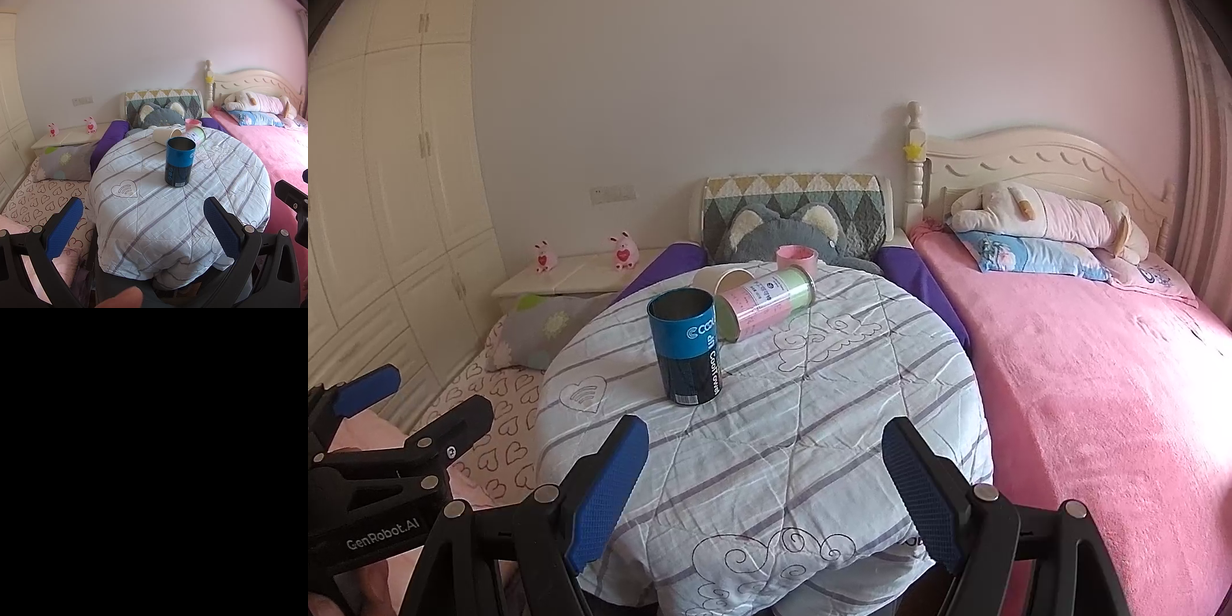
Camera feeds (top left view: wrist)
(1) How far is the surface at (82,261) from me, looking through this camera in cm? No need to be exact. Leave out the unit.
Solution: 49
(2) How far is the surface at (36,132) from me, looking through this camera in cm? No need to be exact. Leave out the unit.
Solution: 153
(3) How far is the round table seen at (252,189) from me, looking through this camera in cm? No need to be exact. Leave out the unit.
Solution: 31
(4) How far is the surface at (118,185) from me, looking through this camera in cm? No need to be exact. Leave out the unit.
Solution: 37
